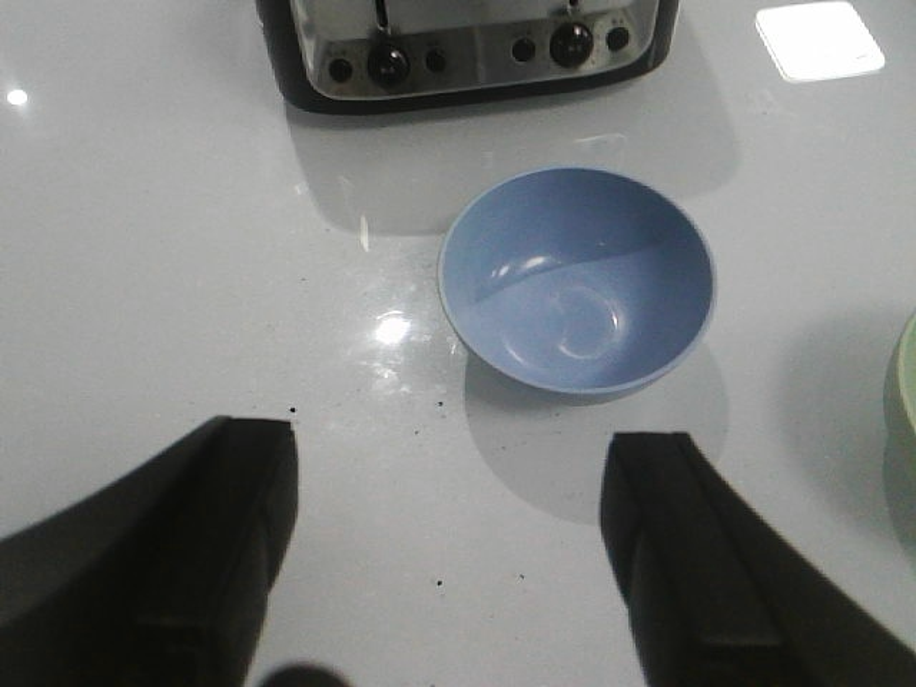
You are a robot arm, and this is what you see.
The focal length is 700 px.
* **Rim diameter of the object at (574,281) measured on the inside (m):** 0.13 meters
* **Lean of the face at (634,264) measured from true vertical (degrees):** 39°
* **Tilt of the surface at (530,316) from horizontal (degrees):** 4°
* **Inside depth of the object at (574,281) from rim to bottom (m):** 0.05 meters
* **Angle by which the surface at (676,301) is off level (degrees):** 63°
